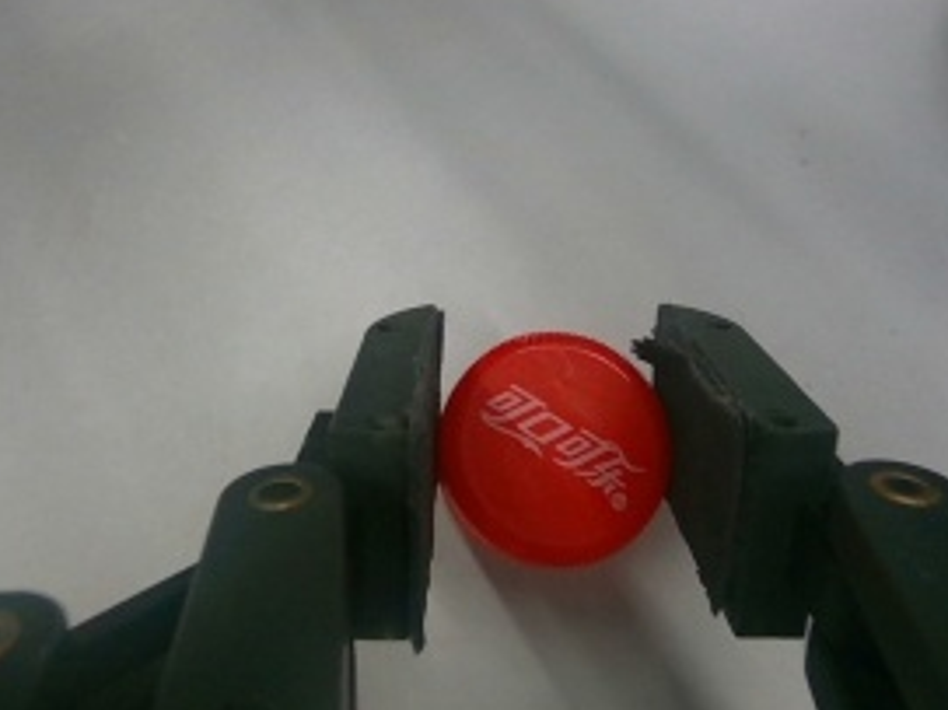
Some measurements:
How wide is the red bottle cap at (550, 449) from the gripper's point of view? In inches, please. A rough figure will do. Maybe 1 inch.
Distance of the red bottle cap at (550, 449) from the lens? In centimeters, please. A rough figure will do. 8 centimeters or so.
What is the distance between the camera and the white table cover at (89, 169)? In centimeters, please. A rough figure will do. It's roughly 15 centimeters from the lens.
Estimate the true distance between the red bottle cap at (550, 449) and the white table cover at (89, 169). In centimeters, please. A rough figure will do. Estimated: 12 centimeters.
